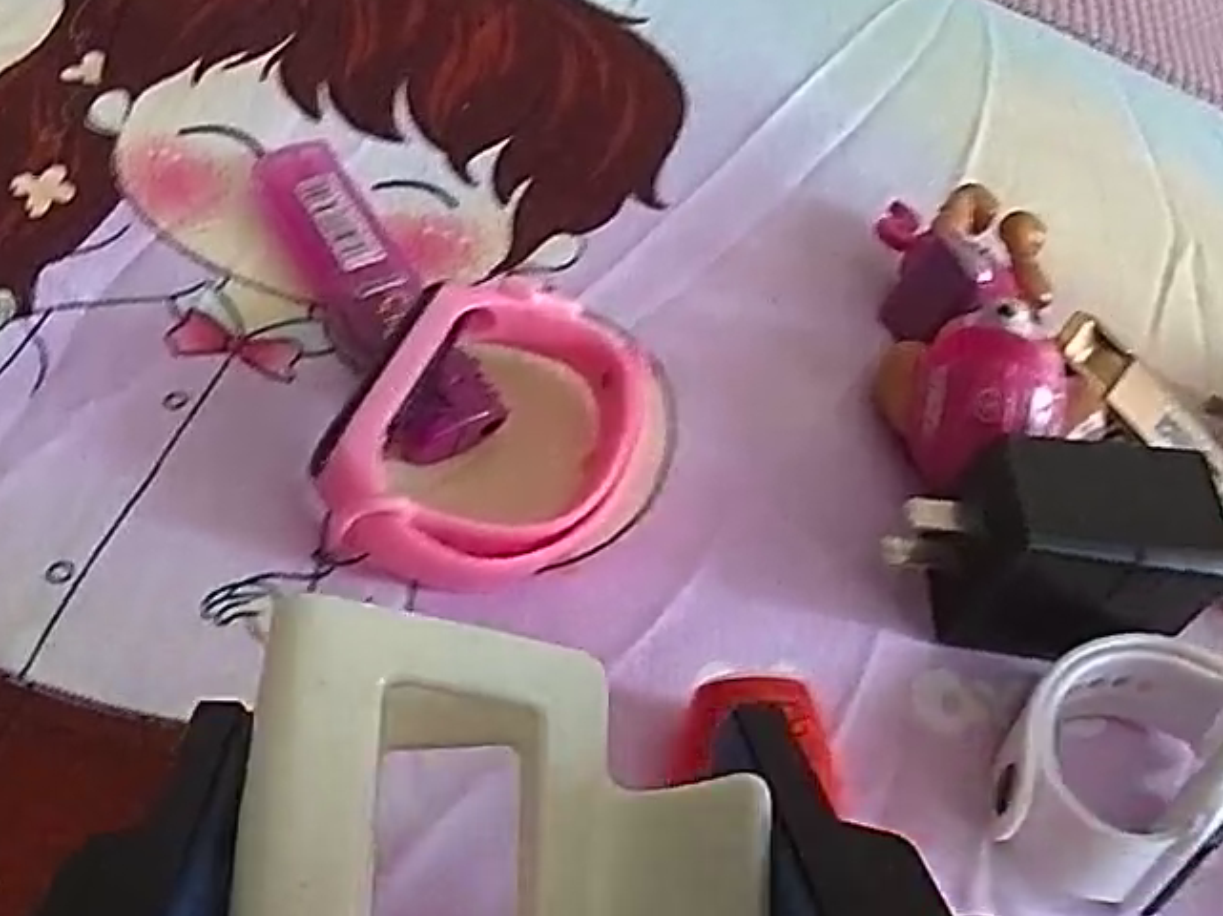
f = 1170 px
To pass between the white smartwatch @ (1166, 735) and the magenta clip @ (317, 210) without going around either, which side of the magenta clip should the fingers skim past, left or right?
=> Right.
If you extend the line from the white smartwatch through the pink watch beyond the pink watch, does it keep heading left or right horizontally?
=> Left.
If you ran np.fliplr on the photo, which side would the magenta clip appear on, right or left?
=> Right.
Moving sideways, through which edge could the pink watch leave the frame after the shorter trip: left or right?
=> Left.
